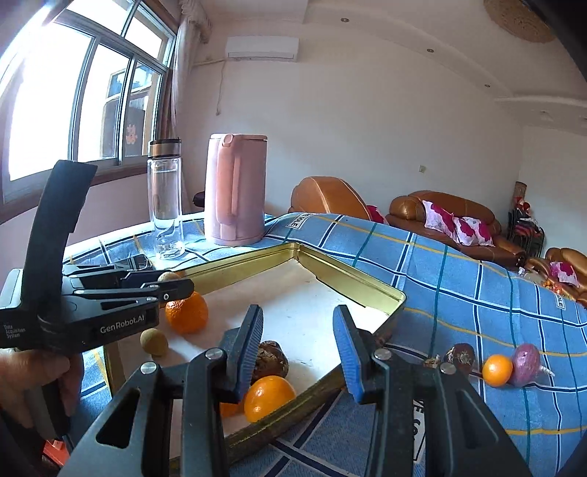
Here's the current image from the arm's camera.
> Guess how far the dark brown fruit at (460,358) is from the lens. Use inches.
6.7
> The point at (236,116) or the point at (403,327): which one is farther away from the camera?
point at (236,116)
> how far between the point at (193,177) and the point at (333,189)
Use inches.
70.0
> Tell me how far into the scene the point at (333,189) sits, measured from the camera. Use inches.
54.4
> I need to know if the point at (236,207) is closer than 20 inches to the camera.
Yes
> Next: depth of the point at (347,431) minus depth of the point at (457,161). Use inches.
-87.7
